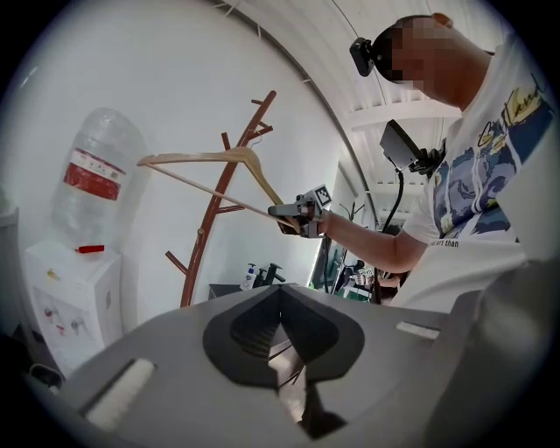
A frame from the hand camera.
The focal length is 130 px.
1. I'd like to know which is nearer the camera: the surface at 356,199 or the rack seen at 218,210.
rack seen at 218,210
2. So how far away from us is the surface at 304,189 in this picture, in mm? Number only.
1115
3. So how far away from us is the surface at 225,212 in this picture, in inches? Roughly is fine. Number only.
16
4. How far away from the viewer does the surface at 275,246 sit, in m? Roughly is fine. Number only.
0.96
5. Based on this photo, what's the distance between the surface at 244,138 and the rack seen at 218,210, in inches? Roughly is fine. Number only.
10
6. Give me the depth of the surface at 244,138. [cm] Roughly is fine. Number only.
41
